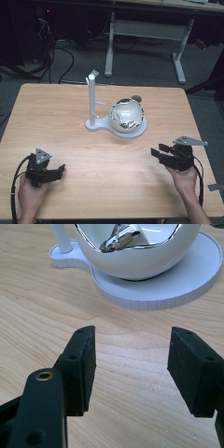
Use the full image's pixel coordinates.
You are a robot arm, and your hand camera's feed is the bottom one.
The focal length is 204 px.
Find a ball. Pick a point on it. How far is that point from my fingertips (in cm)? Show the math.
Where the fingertips would meet: at (132, 347), depth ≈ 11.2 cm
Ball: at (138, 252), depth ≈ 18.5 cm
Ahead = object depth − fingertip depth = 18.5 − 11.2 = 7.3 cm
Right of the fingertips ≈ 1.2 cm
Down from the fingertips ≈ -8.3 cm
Distance = √(ahead² + right² + down²) = √(7.3² + 1.2² + (-8.3)²) = 11.1 cm
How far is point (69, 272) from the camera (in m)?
0.307
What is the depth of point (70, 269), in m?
0.313
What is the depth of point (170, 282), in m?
0.232
